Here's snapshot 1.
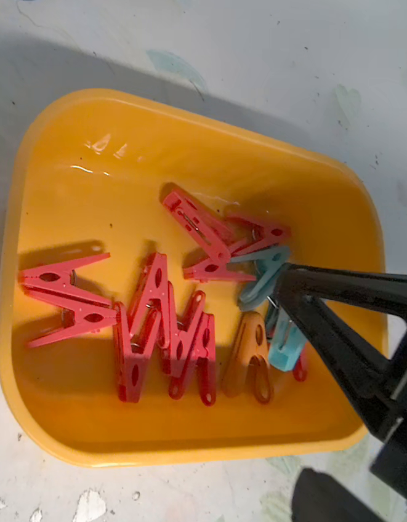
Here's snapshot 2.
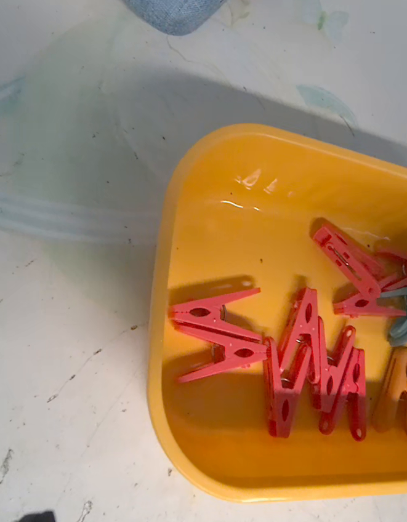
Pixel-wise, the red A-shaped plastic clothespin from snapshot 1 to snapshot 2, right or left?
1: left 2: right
2: right
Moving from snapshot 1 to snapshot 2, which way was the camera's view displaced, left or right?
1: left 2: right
1: left
